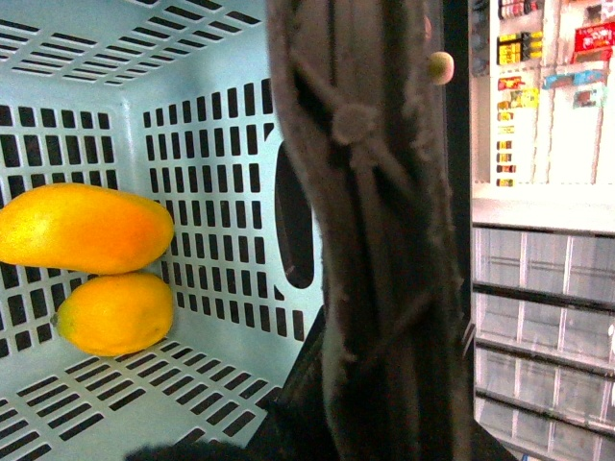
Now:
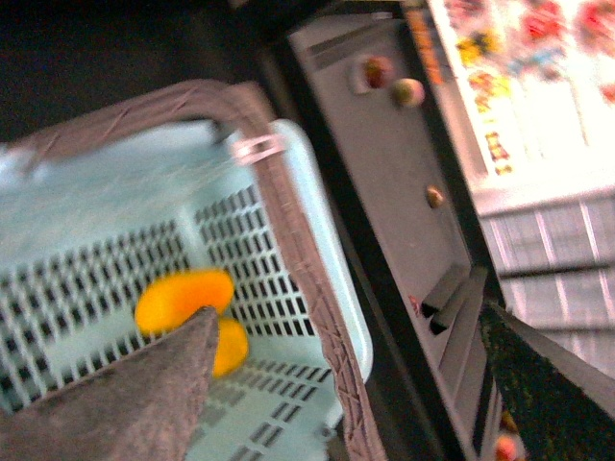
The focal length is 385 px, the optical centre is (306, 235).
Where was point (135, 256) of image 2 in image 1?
[34, 147]
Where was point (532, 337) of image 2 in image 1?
on the gripper
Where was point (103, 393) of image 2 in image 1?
on the gripper
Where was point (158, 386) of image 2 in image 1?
on the gripper
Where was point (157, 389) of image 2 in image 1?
on the gripper
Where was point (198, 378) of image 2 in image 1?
on the gripper
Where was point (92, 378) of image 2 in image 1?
on the gripper
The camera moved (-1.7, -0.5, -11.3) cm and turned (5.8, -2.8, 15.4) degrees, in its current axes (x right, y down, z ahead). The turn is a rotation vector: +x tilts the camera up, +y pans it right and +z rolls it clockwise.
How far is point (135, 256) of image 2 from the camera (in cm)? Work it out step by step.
Match in image 1: (34, 147)
Lens distortion: small
With the camera's turn undone = (34, 147) rotated by (-5.8, 2.8, -15.4) degrees = (55, 258)
Parallax in x = 55 - 135 = -80 px
Pixels from centre = 55 - 306 = -251 px
Depth = (focal length · move right - pixels from centre · move ahead) / parallax = (385 · (-1.7) - (-251) · (-11.3)) / (-80) = (-654.5 - 2836.3) / (-80) = -3490.8 / (-80) = 43.6 cm
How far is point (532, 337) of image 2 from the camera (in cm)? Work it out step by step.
Match in image 1: it moves with the camera, so can't triangulate
Depth ≈ 8.2 cm
